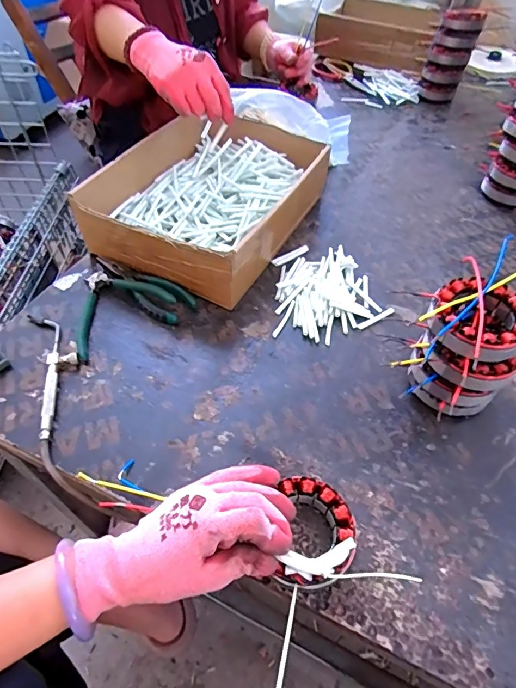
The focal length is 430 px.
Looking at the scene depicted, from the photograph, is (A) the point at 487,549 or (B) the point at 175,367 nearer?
(A) the point at 487,549

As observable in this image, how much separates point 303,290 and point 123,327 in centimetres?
23.2

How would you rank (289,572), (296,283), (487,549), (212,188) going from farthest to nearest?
(212,188)
(296,283)
(487,549)
(289,572)

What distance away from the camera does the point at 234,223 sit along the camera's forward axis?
1.971ft

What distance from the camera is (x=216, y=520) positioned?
304 millimetres

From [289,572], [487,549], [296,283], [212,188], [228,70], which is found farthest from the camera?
[228,70]

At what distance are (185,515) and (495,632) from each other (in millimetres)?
261

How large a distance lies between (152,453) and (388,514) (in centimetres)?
23.0

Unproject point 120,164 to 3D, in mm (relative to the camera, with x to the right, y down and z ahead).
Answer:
(-189, -247, 591)

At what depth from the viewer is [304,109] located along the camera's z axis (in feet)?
2.123

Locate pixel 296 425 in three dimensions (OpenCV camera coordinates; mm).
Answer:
(41, 85, 448)

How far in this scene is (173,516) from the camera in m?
0.316

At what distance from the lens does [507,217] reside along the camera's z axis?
70.8 cm

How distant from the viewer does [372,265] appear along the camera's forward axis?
2.001 feet

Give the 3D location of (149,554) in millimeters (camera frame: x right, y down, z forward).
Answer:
(-76, 148, 302)

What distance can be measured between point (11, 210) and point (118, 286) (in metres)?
0.958

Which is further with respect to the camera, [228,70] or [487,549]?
[228,70]

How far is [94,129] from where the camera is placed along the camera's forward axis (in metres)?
1.064

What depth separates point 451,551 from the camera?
1.231ft

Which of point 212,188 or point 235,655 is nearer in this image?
point 212,188

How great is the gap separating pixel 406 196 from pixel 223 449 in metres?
0.553

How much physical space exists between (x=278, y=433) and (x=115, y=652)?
0.650 m

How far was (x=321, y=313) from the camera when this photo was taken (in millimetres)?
535
